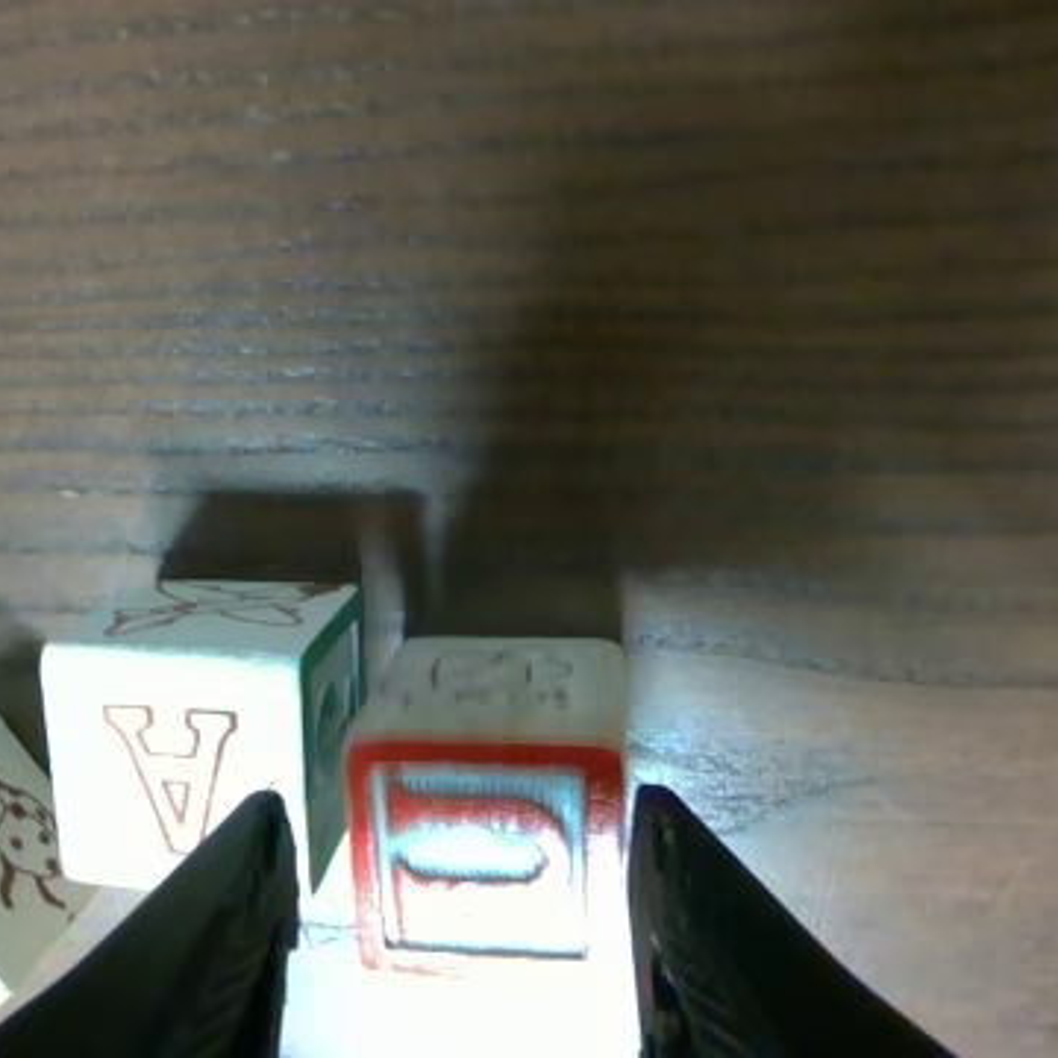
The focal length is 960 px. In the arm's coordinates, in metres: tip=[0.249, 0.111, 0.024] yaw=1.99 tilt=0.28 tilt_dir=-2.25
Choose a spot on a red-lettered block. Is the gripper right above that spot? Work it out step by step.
Red-lettered block: pixel (486, 762)
Where the gripper would land: (452, 846)
Gap right in the image ≈ 0.004 m
Gap up in the image ≈ 0.009 m
Image right, in the arm's axes = (cos(yaw), sin(yaw)) = (cos(1.99), sin(1.99)) = (-0.407, 0.913)
Image up, in the arm's axes = (-sin(yaw), cos(yaw)) = (-0.913, -0.407)
Move = gap right × image right + gap up × image up = 0.004 × (-0.407, 0.913) + 0.009 × (-0.913, -0.407) = (-0.010, 0.000) m
Target = tip + move = (0.249, 0.111) + (-0.010, 0.000) = (0.239, 0.111) m
Length of the move = √((-0.010)² + 0.000²) = 0.010 m
Lined up (within 0.02 m)? 0.010 < 0.02, so yes
